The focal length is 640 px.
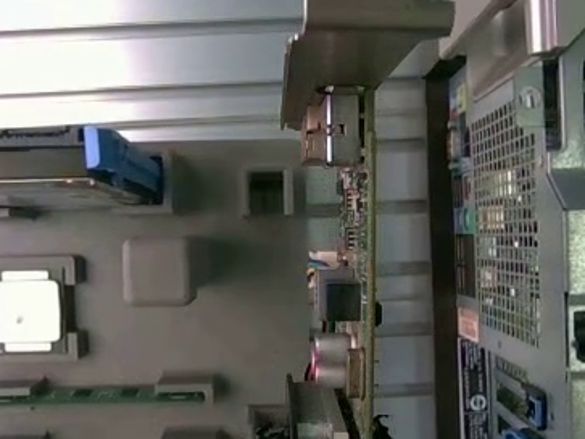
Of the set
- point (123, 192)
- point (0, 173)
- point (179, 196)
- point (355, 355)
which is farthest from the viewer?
point (179, 196)

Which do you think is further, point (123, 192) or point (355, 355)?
point (123, 192)

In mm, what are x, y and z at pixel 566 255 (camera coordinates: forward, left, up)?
(243, -106, -14)

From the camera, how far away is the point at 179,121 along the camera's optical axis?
0.412 meters

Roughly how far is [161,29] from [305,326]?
0.210 meters

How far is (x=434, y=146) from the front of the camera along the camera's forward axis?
1.294 feet

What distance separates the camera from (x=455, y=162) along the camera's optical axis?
384 mm

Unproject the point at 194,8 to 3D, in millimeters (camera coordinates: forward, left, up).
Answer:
(414, 63, 133)

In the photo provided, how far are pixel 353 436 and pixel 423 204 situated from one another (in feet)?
0.967

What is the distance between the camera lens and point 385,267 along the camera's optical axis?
410mm

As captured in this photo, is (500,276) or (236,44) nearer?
(500,276)

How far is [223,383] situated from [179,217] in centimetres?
10.9

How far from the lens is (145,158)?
1.081 feet

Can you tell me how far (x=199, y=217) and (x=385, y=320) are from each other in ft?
0.450

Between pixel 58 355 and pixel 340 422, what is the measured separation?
0.301 metres

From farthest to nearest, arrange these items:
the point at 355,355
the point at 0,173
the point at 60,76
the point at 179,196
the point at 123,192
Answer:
the point at 60,76 → the point at 179,196 → the point at 123,192 → the point at 0,173 → the point at 355,355

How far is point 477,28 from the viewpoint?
30.9 centimetres

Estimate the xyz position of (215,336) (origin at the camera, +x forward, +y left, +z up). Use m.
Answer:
(0.401, 0.049, -0.075)

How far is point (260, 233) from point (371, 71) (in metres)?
0.281

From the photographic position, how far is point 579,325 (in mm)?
242

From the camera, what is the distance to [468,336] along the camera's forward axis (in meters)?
0.374

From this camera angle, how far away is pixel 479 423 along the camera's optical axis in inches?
15.37

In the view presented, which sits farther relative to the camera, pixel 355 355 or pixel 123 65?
pixel 123 65
